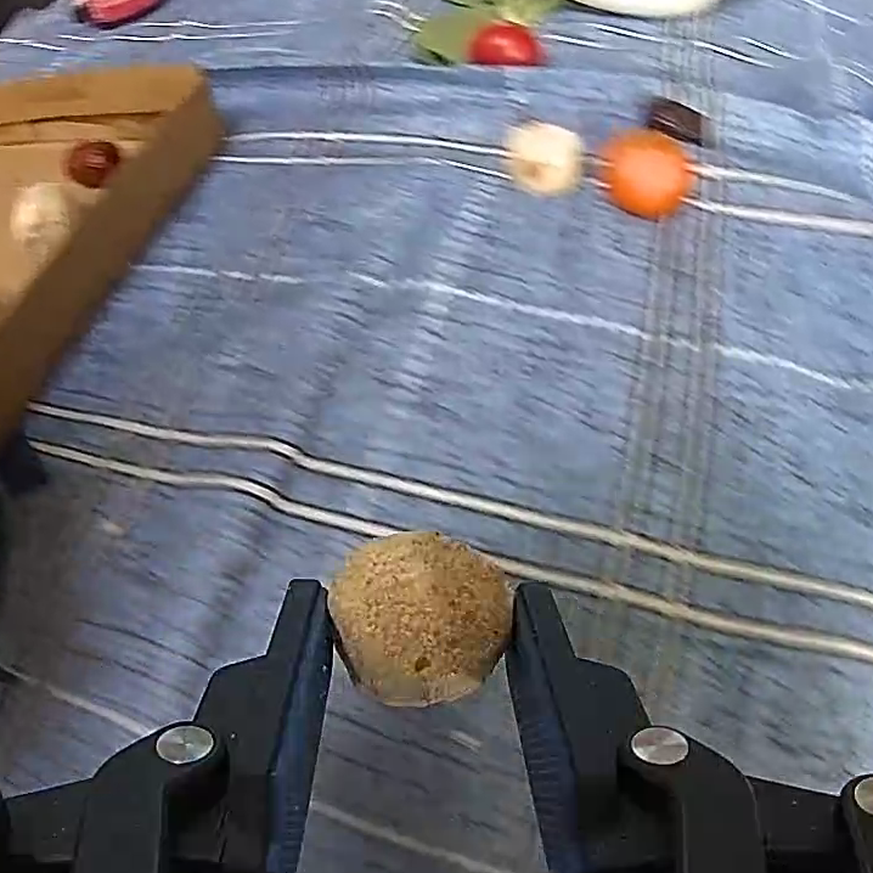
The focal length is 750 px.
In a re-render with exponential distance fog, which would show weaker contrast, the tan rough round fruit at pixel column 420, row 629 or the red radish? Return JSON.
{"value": "the red radish"}
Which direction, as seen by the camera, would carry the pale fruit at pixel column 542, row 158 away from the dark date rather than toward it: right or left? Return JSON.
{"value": "left"}
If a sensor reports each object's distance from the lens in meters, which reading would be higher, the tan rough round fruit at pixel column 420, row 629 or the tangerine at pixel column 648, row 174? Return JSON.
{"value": "the tangerine"}
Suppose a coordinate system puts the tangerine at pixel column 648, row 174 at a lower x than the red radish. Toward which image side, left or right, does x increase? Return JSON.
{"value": "left"}
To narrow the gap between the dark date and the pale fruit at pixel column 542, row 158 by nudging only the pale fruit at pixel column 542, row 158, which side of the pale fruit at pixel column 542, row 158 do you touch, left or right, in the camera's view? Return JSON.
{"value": "left"}
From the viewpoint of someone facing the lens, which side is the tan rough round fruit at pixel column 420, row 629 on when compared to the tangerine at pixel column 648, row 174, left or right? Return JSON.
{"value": "right"}
